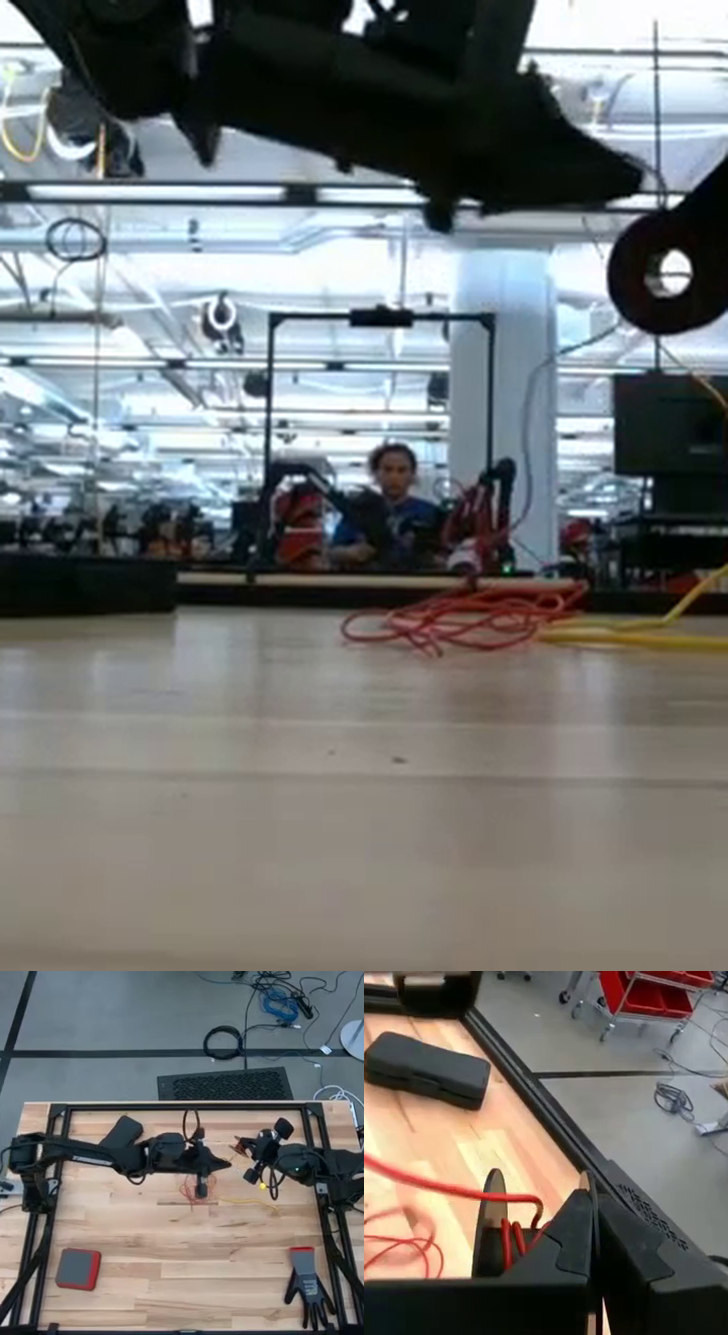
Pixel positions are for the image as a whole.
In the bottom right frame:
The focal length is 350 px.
The black case at column 426, row 1066 sideways from the fingers: how far in centimeters?
Answer: left by 19.0
Estimate the distance from the camera to the black case at column 426, row 1066. Report lengths in centimeters.
Answer: 45.8
